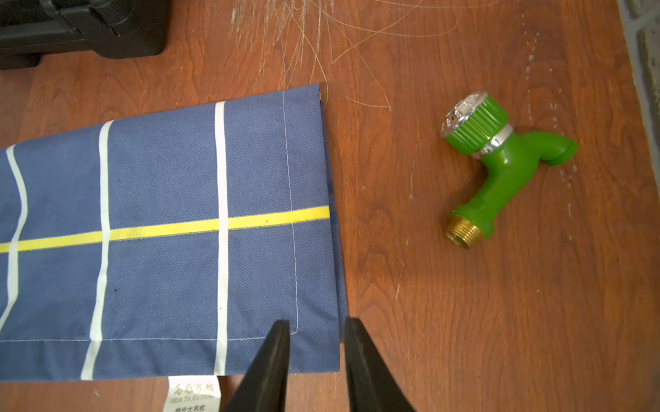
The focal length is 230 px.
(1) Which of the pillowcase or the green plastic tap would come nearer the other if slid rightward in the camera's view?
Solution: the pillowcase
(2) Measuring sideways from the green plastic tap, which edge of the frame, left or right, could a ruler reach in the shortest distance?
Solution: right
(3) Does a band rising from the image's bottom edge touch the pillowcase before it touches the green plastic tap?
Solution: yes
